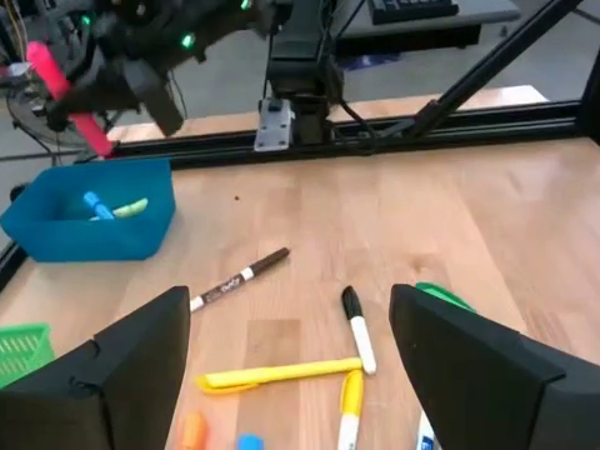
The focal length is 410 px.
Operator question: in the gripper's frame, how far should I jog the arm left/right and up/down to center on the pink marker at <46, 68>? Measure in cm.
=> 17.8 cm to the left / 6.7 cm up
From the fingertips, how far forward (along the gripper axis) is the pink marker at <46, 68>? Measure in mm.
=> 259 mm
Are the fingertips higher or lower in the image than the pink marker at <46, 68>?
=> lower
